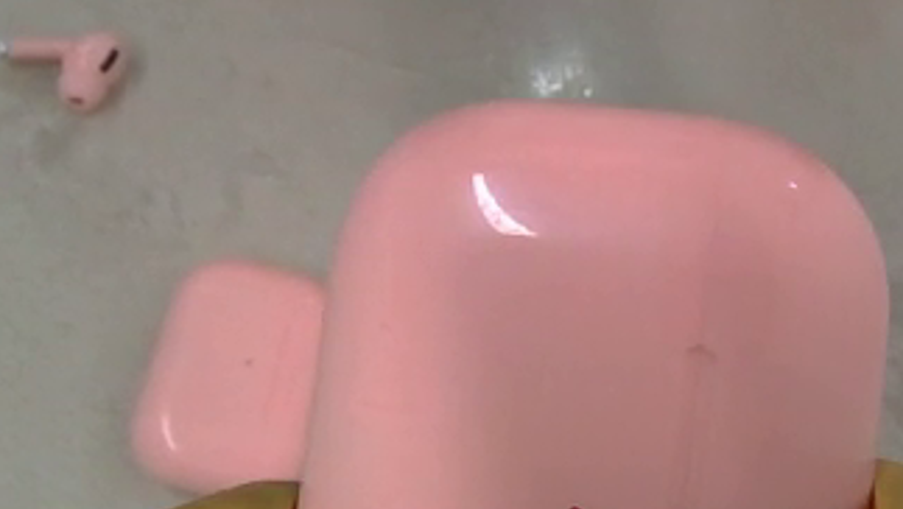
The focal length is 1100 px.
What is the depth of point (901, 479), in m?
0.091
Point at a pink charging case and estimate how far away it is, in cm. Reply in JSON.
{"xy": [588, 485], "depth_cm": 7.6}
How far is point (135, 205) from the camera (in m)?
0.301
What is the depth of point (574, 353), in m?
0.077
